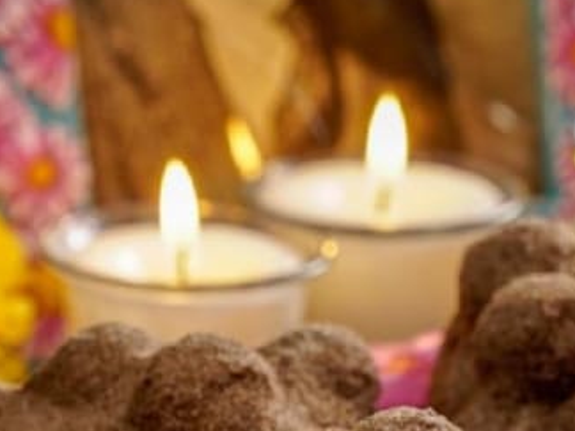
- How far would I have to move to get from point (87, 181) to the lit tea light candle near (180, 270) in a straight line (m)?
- around 0.068 m
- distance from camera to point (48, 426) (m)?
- around 0.513 m
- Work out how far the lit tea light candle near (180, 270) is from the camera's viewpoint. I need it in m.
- around 0.614 m
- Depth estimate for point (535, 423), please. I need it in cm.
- around 52.4 cm
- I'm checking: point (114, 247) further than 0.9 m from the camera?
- nope
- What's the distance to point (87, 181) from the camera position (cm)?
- around 67.3 cm
